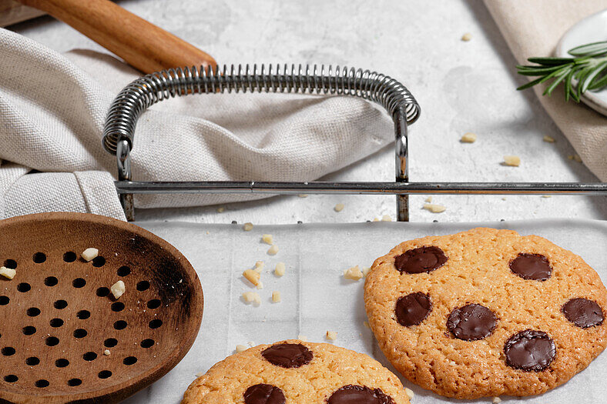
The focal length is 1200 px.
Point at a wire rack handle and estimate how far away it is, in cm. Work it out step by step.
Pixel: (257, 82)
Edge pixels: (112, 102), (410, 95)
Span in the image = √((410 − 112)² + (102 − 95)²) = 298 px
True span ≈ 11.6 cm
Distance = focal length × true span / span in the image = 1200 × 11.6 / 298 = 46.7 cm
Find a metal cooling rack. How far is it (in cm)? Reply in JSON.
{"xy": [404, 116], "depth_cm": 46.4}
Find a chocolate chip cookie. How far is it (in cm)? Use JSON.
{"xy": [486, 312], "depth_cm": 42.4}
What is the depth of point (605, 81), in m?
0.51
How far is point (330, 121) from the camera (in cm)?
49.8
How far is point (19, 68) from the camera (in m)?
0.47
